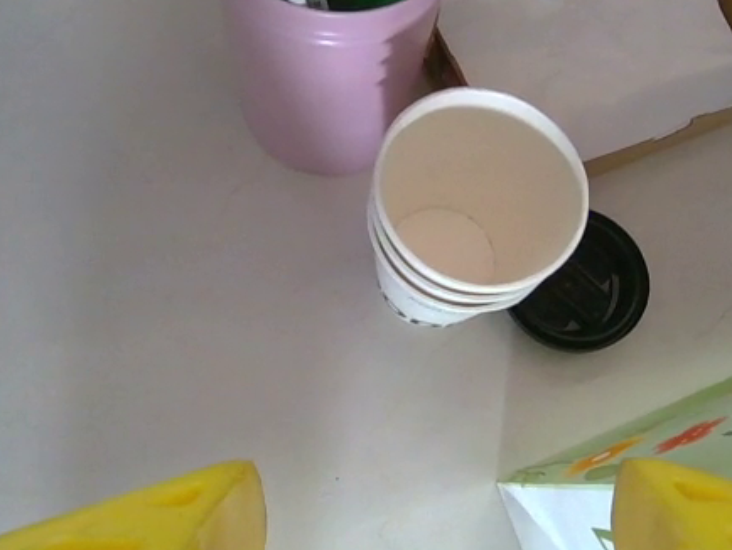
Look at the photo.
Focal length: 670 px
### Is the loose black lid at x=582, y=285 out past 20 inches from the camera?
no

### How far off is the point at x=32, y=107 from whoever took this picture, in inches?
16.1 inches

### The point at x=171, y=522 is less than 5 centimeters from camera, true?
no

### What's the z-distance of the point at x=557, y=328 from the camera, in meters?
0.382 meters

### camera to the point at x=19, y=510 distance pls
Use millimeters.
354 millimeters

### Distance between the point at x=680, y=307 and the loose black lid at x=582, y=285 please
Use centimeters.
6.9 centimeters

